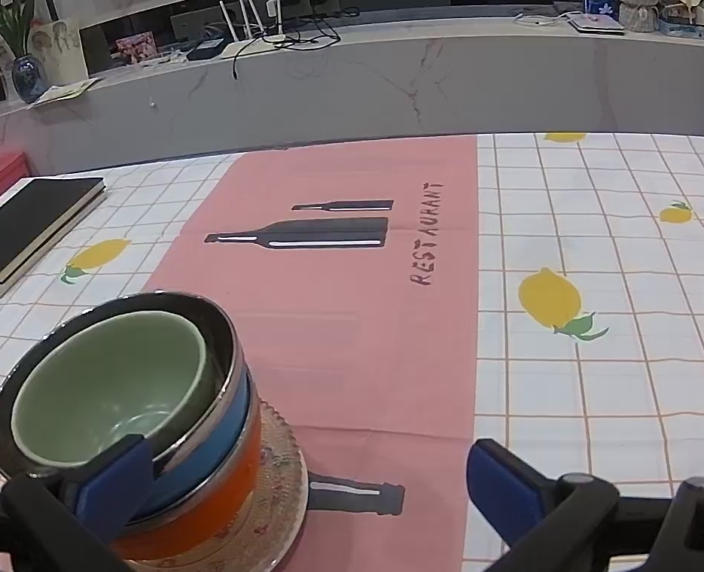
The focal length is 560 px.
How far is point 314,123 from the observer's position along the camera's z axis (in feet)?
5.469

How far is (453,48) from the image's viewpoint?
1468mm

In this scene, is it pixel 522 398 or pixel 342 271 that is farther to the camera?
pixel 342 271

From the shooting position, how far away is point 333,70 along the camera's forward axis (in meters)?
1.561

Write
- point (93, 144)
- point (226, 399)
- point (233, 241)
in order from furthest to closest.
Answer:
point (93, 144) > point (233, 241) > point (226, 399)

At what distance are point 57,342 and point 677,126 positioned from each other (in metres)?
1.727

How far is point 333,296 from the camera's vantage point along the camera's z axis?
0.446 metres

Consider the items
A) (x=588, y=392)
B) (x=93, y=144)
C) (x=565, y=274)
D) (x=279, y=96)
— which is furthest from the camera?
(x=93, y=144)

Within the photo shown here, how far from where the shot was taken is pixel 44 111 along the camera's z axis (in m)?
1.749

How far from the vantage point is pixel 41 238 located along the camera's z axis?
1.889ft

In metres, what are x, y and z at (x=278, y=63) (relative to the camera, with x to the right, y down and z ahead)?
(-0.208, -0.656, 1.565)

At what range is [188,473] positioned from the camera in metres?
0.207

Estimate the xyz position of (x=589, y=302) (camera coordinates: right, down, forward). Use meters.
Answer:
(0.180, 0.011, 0.400)

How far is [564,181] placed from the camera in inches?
21.40

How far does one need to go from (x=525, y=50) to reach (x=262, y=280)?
1.291 metres

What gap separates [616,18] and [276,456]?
68.43 inches

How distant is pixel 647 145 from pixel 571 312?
0.326 m

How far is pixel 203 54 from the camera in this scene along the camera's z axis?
1.655 metres

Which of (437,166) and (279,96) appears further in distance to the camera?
(279,96)

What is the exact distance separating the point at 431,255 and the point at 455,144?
22.3 centimetres

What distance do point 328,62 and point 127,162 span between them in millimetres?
808

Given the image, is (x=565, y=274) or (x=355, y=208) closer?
(x=565, y=274)

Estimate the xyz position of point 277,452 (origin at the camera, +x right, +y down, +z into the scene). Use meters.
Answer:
(-0.041, 0.093, 0.303)
